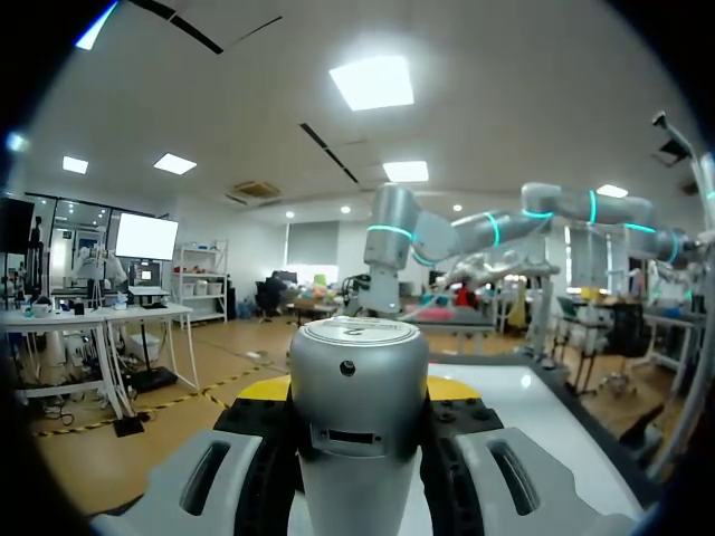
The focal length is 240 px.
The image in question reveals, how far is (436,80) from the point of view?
4.555ft

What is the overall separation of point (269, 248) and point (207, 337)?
2.945 metres

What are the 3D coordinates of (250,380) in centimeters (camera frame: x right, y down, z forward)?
(-109.1, 101.3, 196.3)

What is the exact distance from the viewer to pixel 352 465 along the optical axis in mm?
64

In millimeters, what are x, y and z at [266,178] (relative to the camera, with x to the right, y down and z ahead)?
(-1581, -1609, 3417)

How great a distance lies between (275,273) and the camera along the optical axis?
5241 mm

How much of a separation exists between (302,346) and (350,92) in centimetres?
212.5

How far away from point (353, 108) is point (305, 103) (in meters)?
0.465

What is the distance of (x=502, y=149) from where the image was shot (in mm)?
2224

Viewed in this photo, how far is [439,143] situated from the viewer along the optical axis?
2.401m

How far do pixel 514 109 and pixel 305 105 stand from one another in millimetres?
2013

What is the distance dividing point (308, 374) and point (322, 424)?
0.062 ft

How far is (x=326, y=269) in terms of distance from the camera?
5.303 m

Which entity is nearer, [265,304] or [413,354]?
[413,354]

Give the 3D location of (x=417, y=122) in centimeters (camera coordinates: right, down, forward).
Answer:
(56.2, -159.9, 203.6)

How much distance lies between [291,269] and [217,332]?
8.244ft

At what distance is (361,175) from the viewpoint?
3482 millimetres

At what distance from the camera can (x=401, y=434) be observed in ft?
0.226

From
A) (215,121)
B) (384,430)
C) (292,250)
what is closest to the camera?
(384,430)

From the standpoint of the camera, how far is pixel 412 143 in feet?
8.126

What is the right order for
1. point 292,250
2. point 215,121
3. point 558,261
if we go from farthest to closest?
point 292,250 → point 558,261 → point 215,121

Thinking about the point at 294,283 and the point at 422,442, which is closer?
the point at 422,442
